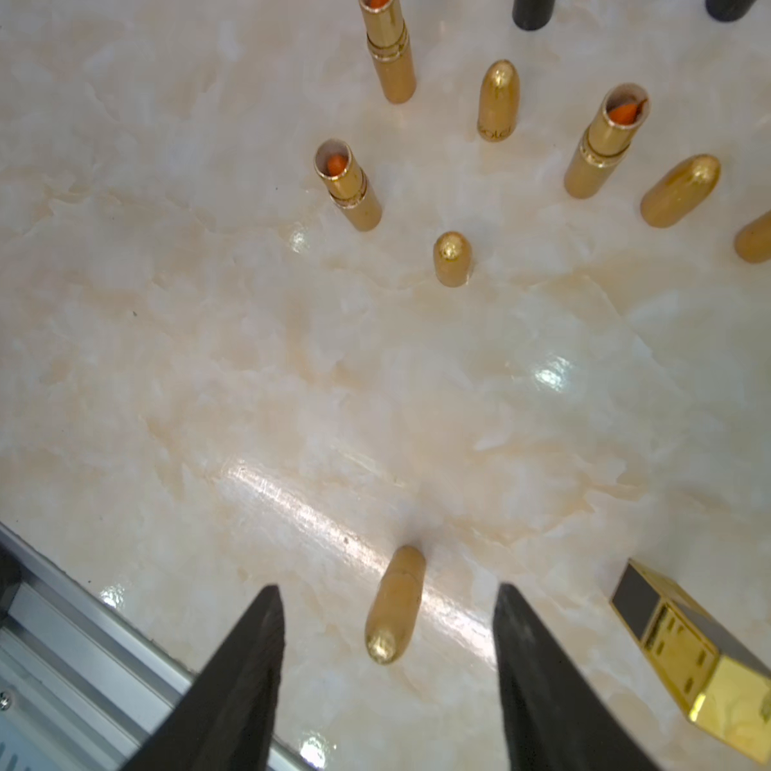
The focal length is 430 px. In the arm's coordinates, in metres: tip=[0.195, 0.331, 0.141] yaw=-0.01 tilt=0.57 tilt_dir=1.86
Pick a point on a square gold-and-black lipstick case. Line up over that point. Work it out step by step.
Square gold-and-black lipstick case: at (692, 654)
Going straight down, the gripper lands at: (436, 499)
Gap right in the image ≈ 0.090 m
Gap up in the image ≈ -0.033 m
Image right, in the arm's axes = (cos(yaw), sin(yaw)) = (cos(-0.01), sin(-0.01)) = (1.000, -0.010)
Image up, in the arm's axes = (-sin(yaw), cos(yaw)) = (0.010, 1.000)
Move = gap right * image right + gap up * image up = 0.090 * (1.000, -0.010) + (-0.033) * (0.010, 1.000) = (0.090, -0.034) m
Target = tip + move = (0.195, 0.331) + (0.090, -0.034) = (0.285, 0.297) m
Distance to move = sqrt(0.090^2 + (-0.034)^2) = 0.096 m
Lined up before the move (within 0.02 m)? 0.096 >= 0.02, so no
